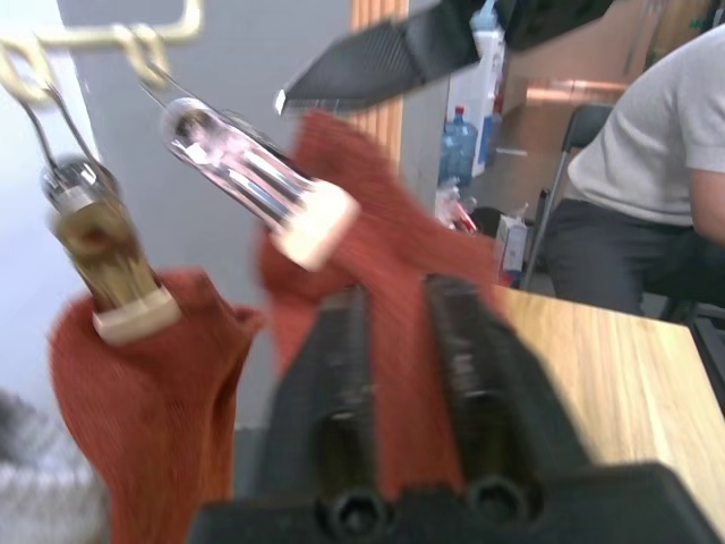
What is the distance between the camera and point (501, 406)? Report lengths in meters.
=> I'd estimate 0.066 meters.
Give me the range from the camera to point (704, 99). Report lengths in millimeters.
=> Roughly 773 millimeters.
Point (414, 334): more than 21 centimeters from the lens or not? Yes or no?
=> No
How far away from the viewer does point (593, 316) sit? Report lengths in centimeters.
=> The camera is 51.3 centimeters from point (593, 316).
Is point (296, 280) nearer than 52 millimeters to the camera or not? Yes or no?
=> No
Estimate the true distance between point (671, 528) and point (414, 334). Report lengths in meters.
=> Best guess: 0.059 meters.
